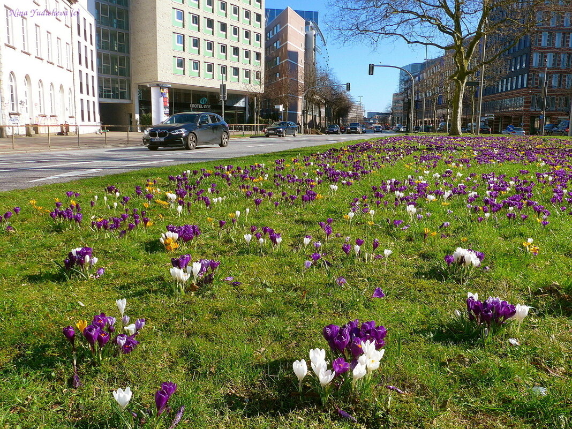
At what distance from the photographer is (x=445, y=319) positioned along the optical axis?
2.61 m

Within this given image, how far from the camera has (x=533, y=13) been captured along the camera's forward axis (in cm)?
2559

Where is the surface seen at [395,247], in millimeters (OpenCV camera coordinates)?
(937, 279, 4004)

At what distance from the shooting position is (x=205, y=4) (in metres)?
61.3

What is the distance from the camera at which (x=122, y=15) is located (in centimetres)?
5850

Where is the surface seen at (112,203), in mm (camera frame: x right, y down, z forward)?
(-2127, -138, 5746)

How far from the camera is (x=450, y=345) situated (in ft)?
7.64

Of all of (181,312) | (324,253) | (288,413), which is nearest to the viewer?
(288,413)

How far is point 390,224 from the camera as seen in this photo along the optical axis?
4.72m

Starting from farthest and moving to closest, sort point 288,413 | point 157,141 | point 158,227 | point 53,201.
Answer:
point 157,141, point 53,201, point 158,227, point 288,413

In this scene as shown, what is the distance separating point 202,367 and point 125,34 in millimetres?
64739

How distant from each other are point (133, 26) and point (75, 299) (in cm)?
6235

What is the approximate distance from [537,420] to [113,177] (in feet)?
26.2

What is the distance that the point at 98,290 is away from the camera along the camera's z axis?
3.01 meters

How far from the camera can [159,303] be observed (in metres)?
2.83

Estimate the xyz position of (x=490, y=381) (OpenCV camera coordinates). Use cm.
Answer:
(89, 73, 204)

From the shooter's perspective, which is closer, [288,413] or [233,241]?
[288,413]

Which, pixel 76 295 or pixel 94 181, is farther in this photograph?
pixel 94 181

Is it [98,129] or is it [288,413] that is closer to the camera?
[288,413]

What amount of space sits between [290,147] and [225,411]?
1899 cm

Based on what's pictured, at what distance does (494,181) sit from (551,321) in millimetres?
4685

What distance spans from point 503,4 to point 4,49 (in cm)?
2846

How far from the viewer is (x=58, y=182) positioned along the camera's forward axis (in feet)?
27.1
